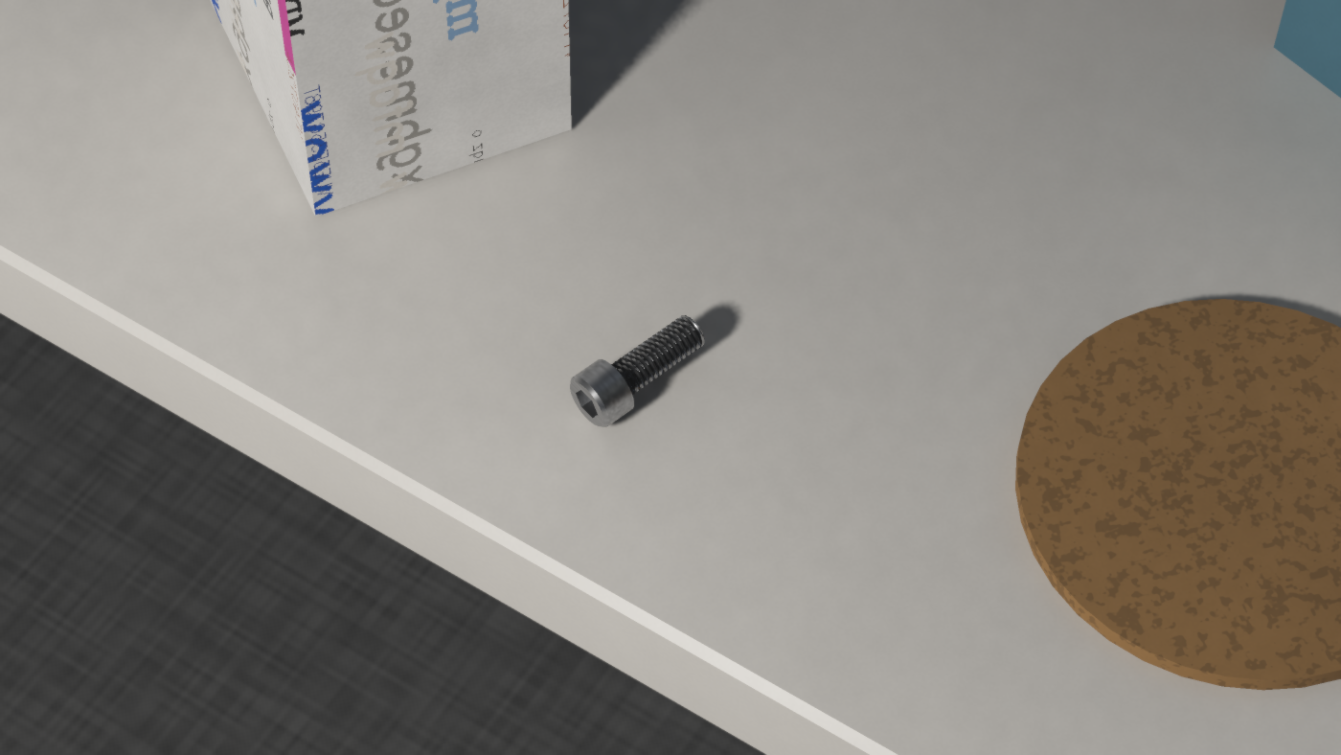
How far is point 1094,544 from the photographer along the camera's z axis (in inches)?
23.64

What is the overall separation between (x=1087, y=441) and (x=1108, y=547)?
2.5cm

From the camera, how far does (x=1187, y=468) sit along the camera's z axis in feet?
2.005

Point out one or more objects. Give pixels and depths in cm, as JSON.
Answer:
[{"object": "bolt", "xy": [632, 372], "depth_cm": 61.6}]

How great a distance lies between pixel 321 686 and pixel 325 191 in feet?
3.186

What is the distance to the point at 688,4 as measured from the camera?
686 millimetres

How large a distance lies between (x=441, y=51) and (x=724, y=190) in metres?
0.072

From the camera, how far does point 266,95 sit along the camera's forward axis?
25.77 inches

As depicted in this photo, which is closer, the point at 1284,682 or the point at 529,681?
the point at 1284,682

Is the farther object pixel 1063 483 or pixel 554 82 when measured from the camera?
pixel 554 82

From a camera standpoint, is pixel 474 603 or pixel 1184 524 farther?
pixel 474 603

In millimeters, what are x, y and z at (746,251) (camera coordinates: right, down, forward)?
(16, -27, 646)

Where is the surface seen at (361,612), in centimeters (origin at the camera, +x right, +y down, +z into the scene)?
(-16.5, 12.6, 161.3)

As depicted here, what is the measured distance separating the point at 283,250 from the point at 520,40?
0.225 feet

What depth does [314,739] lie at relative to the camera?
5.149 feet

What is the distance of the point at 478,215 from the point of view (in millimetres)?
651

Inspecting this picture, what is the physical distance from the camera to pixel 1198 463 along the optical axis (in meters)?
0.612

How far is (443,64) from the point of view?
628 millimetres
